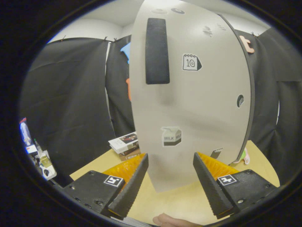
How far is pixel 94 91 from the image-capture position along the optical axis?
930mm

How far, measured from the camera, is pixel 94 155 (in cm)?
92.5

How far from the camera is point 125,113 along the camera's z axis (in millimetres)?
1017

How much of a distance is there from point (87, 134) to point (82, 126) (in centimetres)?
10.6

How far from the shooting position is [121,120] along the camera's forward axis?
3.483ft

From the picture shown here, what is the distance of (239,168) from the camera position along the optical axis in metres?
0.299

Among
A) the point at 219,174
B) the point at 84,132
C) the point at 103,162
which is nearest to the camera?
the point at 219,174

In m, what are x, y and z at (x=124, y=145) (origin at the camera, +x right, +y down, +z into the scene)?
(-0.178, 0.228, 0.604)

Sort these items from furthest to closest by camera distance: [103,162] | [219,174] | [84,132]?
[84,132]
[103,162]
[219,174]

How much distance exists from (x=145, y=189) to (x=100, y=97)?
1011 mm

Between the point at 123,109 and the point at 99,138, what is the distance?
1.496 ft

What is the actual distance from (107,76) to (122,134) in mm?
773

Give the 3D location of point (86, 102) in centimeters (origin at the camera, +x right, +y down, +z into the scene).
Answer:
(-67.1, -13.2, 86.6)

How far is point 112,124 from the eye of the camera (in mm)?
1123

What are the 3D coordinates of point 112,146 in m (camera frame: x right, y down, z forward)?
(-0.263, 0.244, 0.605)

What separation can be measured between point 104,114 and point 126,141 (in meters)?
0.559

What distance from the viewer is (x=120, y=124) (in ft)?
3.536

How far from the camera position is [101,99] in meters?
0.995

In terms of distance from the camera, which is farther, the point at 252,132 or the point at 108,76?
the point at 108,76

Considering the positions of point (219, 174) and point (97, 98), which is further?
point (97, 98)

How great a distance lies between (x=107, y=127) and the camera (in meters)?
1.058

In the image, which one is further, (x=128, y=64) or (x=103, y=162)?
(x=128, y=64)

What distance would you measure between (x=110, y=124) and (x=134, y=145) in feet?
1.886
